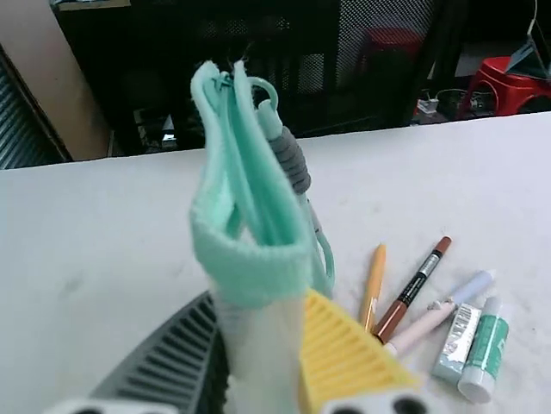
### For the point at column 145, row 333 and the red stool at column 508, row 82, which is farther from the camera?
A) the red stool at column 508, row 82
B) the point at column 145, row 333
A

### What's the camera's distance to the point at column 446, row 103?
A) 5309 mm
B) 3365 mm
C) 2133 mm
C

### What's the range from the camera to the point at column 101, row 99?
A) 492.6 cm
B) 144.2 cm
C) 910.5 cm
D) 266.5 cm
B

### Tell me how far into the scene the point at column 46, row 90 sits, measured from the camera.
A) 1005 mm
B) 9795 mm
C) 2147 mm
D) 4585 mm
A

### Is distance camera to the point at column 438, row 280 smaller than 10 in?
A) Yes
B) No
B

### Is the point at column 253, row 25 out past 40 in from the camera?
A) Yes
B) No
B

